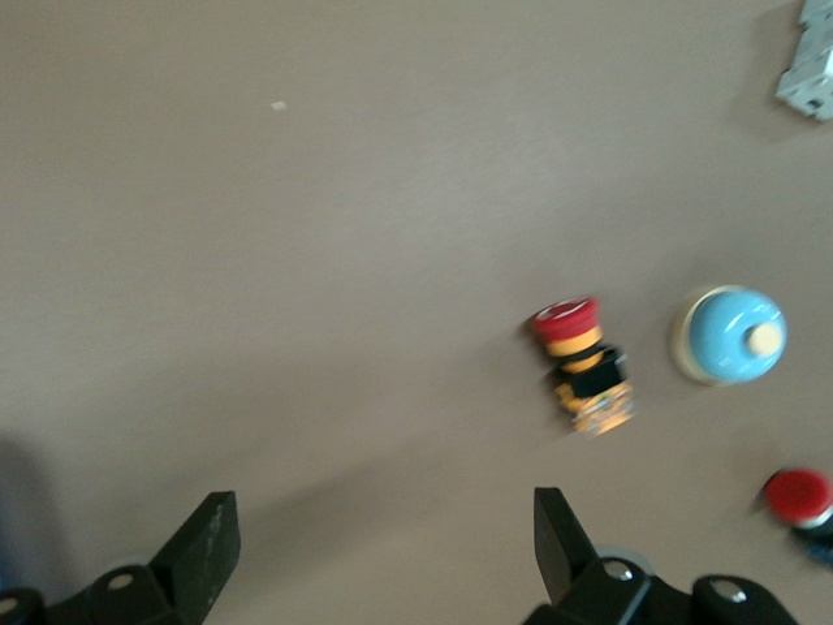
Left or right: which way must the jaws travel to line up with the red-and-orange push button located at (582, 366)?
right
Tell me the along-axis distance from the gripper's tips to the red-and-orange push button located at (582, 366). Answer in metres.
0.135m
